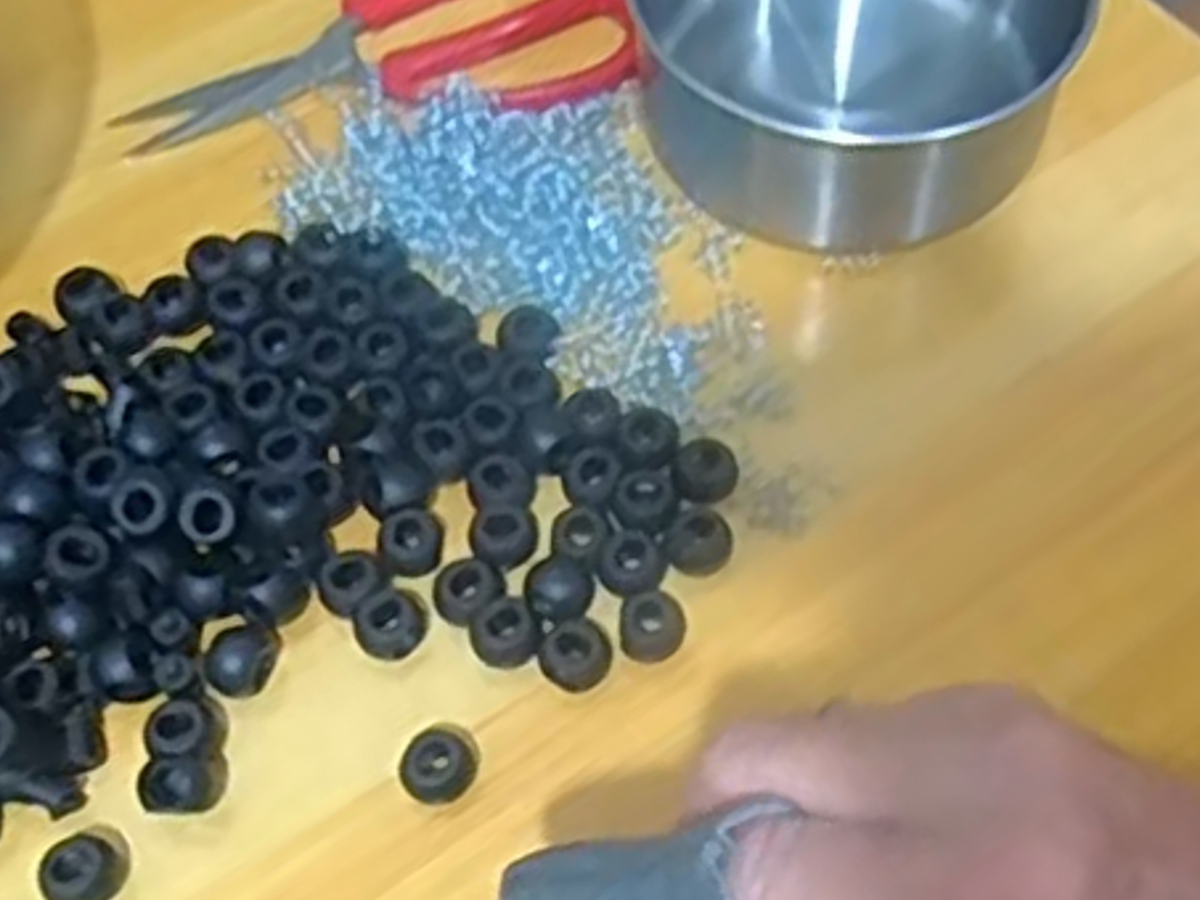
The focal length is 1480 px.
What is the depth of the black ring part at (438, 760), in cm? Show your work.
Endpoints: (438, 723), (438, 806)
Real span ≈ 2.0 cm
Apparent span = 806 - 723 = 83 px
Distance = focal length * real span / apparent span = 1480 * 2.0 / 83 = 35.7 cm
